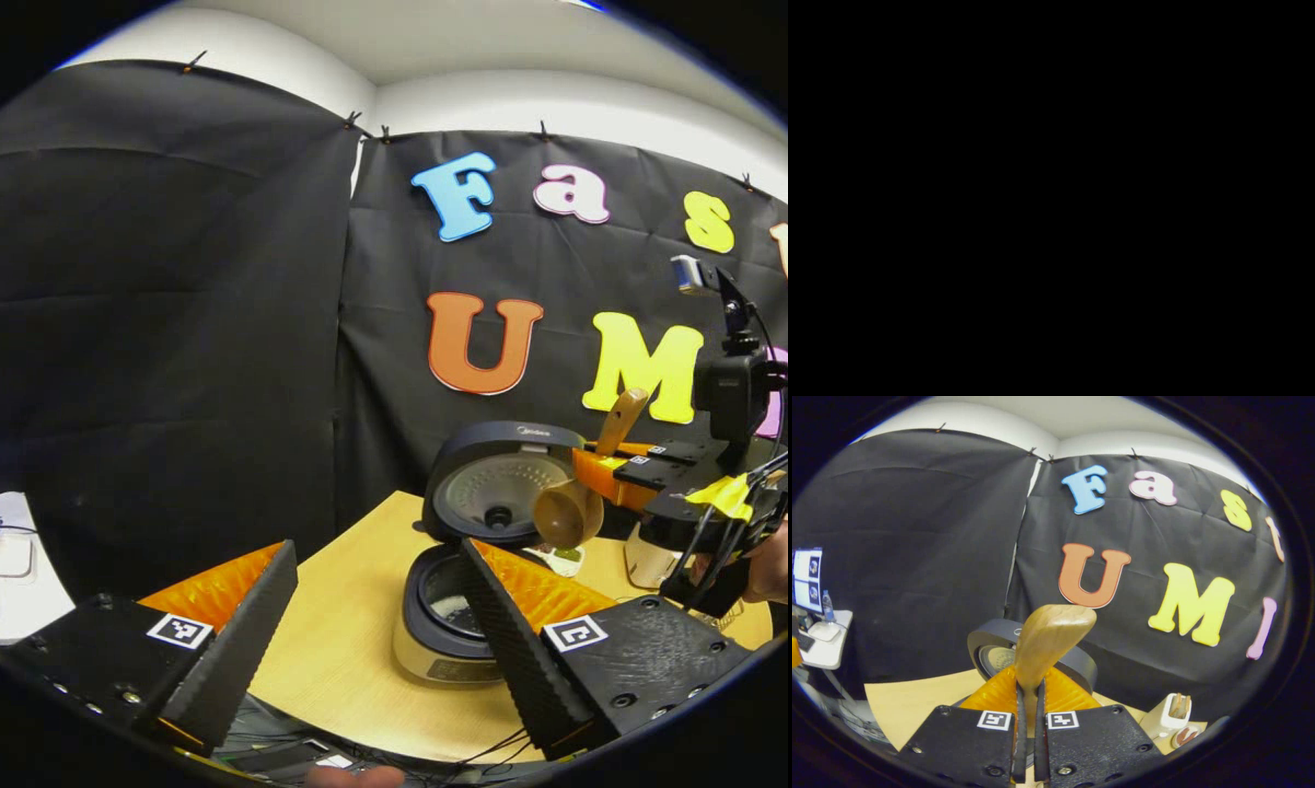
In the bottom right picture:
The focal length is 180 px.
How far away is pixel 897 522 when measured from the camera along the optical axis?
22.88 inches

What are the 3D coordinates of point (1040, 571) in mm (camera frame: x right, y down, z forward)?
(-63, -114, 878)

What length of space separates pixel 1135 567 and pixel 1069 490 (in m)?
0.59

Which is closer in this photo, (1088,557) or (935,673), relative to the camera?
(1088,557)

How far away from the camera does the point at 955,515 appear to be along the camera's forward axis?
0.77 metres

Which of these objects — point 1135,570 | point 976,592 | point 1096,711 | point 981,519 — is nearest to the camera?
point 1096,711

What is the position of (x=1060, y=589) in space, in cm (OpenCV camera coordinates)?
(3.3, -1.6, 82.7)

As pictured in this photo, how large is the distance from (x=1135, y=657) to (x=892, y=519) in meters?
1.43

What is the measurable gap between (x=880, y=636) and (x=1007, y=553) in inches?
38.35

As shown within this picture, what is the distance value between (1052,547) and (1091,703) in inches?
33.13

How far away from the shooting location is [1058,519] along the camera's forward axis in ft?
2.80

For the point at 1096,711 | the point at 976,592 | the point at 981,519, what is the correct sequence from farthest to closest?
the point at 976,592, the point at 981,519, the point at 1096,711

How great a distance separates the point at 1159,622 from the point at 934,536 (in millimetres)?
1221

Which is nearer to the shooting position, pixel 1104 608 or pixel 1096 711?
pixel 1096 711

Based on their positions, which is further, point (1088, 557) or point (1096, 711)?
point (1088, 557)

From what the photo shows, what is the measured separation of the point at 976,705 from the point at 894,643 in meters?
1.13

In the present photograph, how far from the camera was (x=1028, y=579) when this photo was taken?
90.5cm

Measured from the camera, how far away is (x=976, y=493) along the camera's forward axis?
0.75 metres

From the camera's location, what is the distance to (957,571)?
795mm

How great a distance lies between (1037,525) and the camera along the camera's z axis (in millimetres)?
896

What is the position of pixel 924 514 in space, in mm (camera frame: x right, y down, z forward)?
(-699, -515, 687)

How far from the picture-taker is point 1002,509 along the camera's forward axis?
2.690 feet

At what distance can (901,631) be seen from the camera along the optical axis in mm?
732
